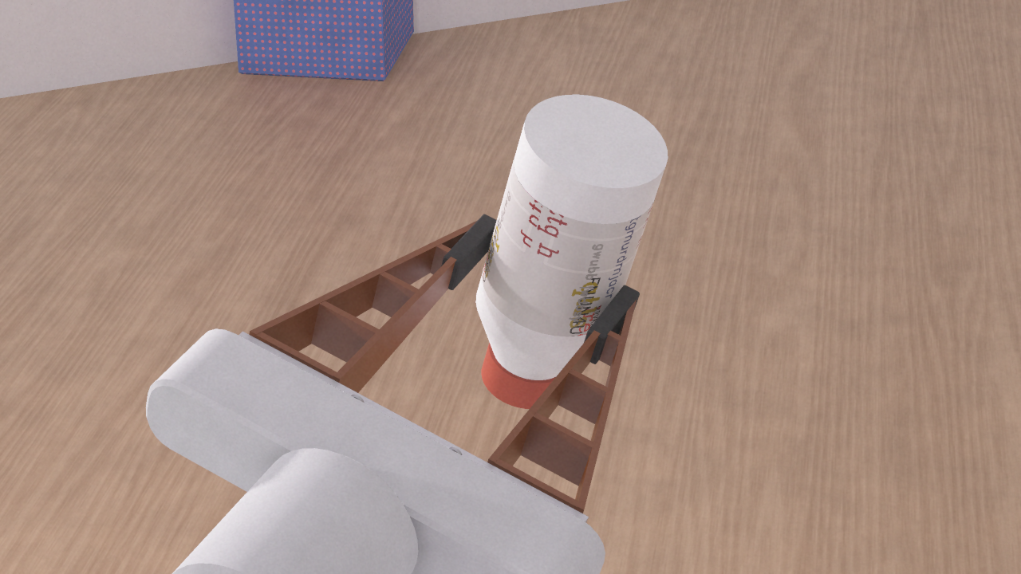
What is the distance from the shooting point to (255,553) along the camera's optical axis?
548mm

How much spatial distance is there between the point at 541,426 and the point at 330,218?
2151 mm

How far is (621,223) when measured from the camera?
0.663m

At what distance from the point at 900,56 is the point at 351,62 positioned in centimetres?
87.7

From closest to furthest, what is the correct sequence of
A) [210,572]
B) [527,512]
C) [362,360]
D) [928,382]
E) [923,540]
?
[210,572] → [527,512] → [362,360] → [923,540] → [928,382]

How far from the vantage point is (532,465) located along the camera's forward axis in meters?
2.203

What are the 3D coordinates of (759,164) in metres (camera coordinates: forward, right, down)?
(2.918, 0.352, -0.173)

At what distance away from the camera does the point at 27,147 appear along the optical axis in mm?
2993

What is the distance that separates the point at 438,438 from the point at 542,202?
0.090 m

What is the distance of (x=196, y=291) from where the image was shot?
2.577m

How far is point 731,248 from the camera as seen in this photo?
8.778 feet

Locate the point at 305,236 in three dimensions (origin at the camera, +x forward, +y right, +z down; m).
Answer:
(2.718, -0.269, -0.067)

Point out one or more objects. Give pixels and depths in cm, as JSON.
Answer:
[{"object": "bottle", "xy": [564, 237], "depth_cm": 66.4}]

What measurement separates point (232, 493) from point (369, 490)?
5.286 ft

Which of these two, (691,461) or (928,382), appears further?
(928,382)

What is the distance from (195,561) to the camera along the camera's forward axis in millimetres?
551

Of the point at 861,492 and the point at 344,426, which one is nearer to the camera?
the point at 344,426

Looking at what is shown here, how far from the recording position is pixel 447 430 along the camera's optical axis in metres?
2.268
